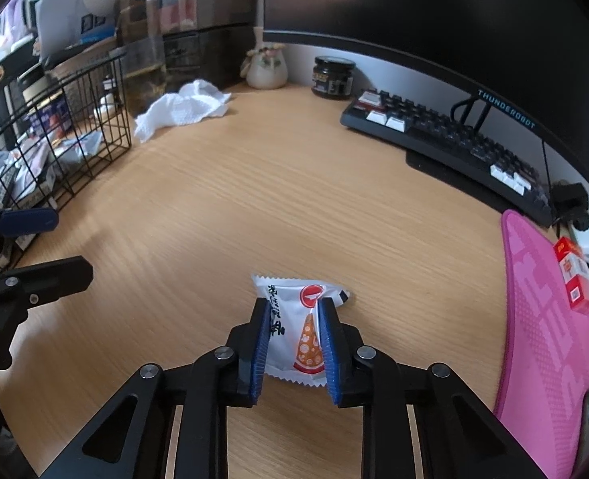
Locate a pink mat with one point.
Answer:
(542,332)

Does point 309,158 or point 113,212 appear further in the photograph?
point 309,158

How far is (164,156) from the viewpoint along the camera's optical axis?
0.726ft

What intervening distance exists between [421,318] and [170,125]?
1.091ft

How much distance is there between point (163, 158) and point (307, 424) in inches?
10.00

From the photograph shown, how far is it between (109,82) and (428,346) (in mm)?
566

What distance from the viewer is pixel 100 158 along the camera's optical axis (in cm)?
22.5

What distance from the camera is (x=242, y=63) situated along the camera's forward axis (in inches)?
14.15

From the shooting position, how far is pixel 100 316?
0.116 metres

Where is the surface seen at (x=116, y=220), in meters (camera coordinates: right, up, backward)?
(-0.145, 0.016, -0.165)

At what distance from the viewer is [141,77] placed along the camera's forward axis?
0.249 meters

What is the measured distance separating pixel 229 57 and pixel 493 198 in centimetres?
44.0

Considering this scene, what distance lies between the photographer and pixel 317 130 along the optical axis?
0.264 meters

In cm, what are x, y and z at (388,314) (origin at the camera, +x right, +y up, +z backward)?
(5.5, -4.3, -13.3)

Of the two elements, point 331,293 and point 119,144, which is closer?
point 331,293

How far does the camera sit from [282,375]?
0.107 meters

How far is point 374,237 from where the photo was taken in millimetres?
168
